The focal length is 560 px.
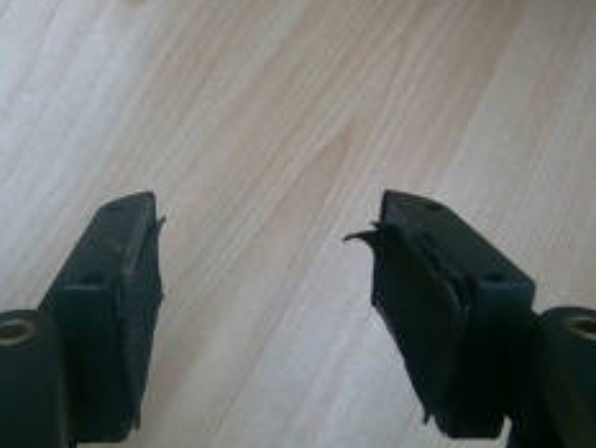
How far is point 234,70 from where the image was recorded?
0.205 metres

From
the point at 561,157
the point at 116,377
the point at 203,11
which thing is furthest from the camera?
the point at 561,157

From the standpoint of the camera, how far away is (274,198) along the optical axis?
0.639ft

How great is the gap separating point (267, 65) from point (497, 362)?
154 millimetres

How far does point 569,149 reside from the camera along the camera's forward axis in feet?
0.785

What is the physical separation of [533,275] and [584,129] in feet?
0.233

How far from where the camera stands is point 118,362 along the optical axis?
0.257 feet

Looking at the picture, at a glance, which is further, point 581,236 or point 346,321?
point 581,236

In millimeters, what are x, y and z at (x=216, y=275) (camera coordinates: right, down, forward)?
(-27, 17, 181)

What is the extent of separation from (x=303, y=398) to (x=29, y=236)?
0.101m

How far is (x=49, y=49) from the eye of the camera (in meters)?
0.186

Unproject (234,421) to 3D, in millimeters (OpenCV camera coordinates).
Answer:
(-20, 61, 169)

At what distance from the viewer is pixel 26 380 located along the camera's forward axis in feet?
0.204

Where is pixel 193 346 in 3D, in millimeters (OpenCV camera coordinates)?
(-33, 39, 172)

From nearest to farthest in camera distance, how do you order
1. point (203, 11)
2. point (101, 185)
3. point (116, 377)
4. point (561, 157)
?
point (116, 377) < point (101, 185) < point (203, 11) < point (561, 157)

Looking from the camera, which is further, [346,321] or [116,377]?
[346,321]

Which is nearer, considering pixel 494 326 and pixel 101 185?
pixel 494 326

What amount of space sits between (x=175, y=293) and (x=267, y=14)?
114 millimetres

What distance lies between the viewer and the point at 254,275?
18.4 centimetres

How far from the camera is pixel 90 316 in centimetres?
7.6

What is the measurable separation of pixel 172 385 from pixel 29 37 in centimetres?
12.9

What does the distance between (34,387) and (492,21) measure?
0.241 metres

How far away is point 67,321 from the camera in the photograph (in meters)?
0.076
